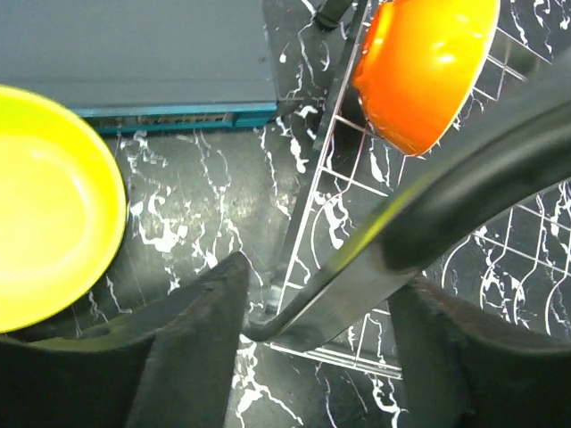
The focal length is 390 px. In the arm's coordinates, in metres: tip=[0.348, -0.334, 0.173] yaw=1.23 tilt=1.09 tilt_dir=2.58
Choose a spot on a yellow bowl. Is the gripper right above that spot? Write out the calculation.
Yellow bowl: at (38, 201)
Going straight down, the gripper lands at: (316, 263)
Gap right in the picture ≈ -0.120 m
Gap up in the picture ≈ 0.036 m
Picture right, in the arm's axes = (cos(yaw), sin(yaw)) = (cos(1.23), sin(1.23)) = (0.334, 0.942)
Picture up, in the arm's axes = (-sin(yaw), cos(yaw)) = (-0.942, 0.334)
Move = gap right × picture right + gap up × picture up = -0.120 × (0.334, 0.942) + 0.036 × (-0.942, 0.334) = (-0.074, -0.101) m
Target = tip + move = (0.348, -0.334) + (-0.074, -0.101) = (0.274, -0.435) m
Length of the move = √((-0.074)² + (-0.101)²) = 0.125 m
Lined up (within 0.02 m)? 0.125 ≥ 0.02, so no
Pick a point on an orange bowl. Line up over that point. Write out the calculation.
Orange bowl: at (427, 42)
Going straight down, the gripper lands at: (316, 263)
Gap right in the picture ≈ 0.071 m
Gap up in the picture ≈ 0.121 m
Picture right, in the arm's axes = (cos(yaw), sin(yaw)) = (cos(1.23), sin(1.23)) = (0.334, 0.942)
Picture up, in the arm's axes = (-sin(yaw), cos(yaw)) = (-0.942, 0.334)
Move = gap right × picture right + gap up × picture up = 0.071 × (0.334, 0.942) + 0.121 × (-0.942, 0.334) = (-0.090, 0.107) m
Target = tip + move = (0.348, -0.334) + (-0.090, 0.107) = (0.258, -0.227) m
Length of the move = √((-0.090)² + 0.107²) = 0.140 m
Lined up already (within 0.02 m)? 0.140 ≥ 0.02, so no
